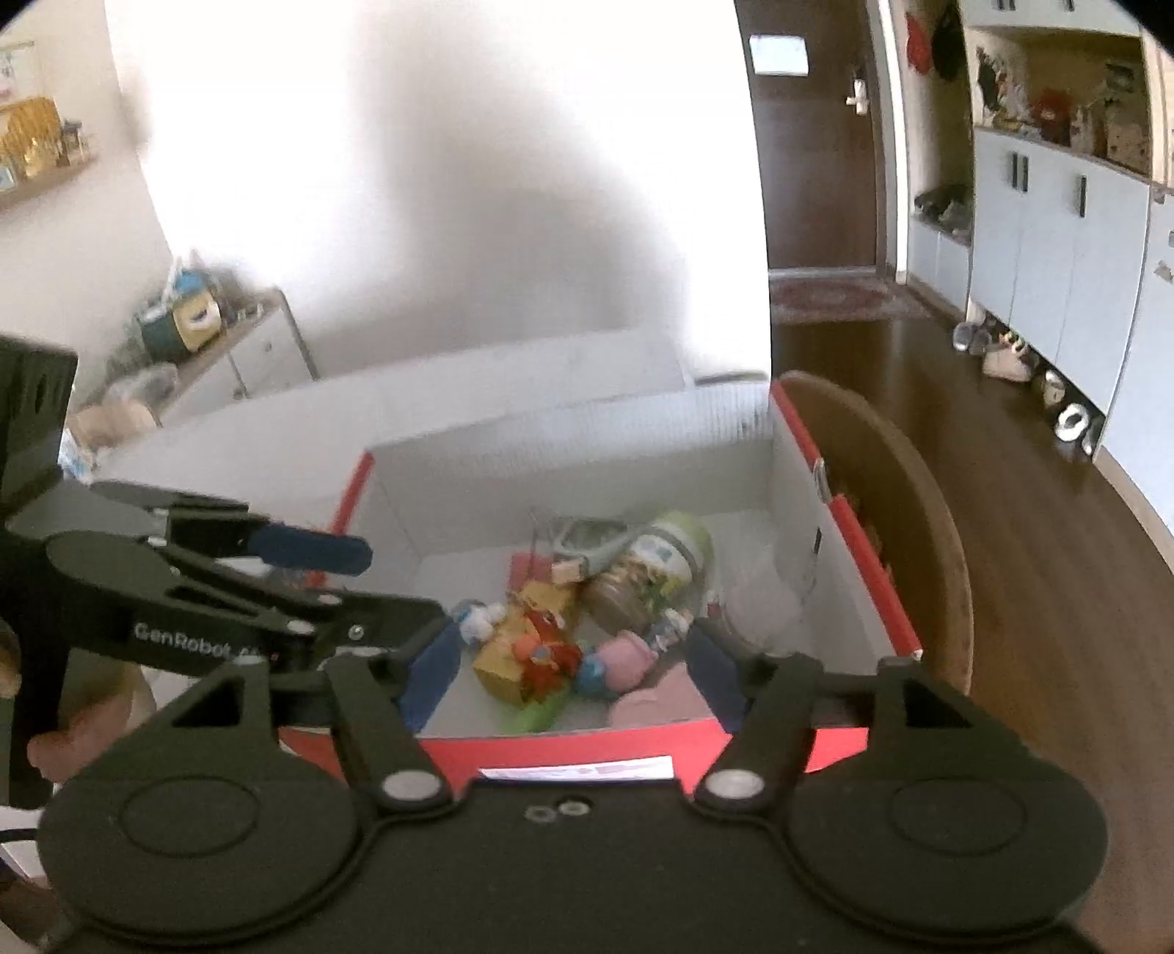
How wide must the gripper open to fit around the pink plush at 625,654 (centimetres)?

3.1 centimetres

